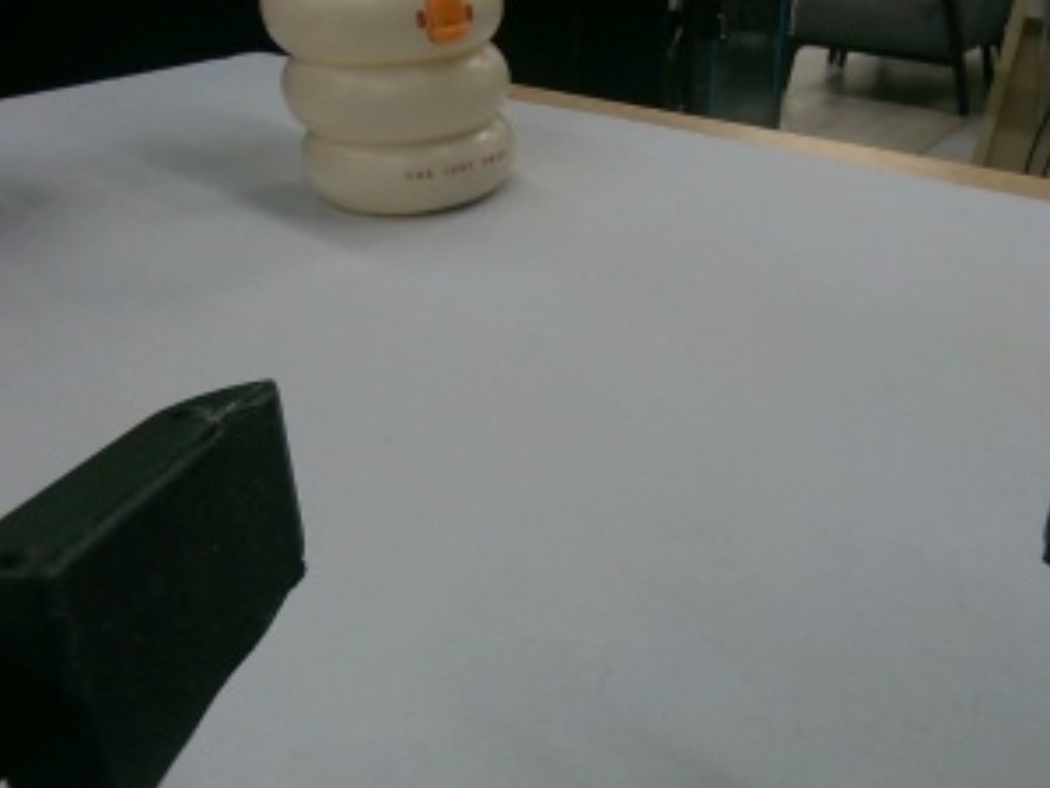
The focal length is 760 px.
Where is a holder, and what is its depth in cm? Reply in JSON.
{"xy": [404, 120], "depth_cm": 32.8}
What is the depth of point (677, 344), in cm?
26.2
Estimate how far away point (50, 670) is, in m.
0.055
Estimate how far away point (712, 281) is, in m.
0.300
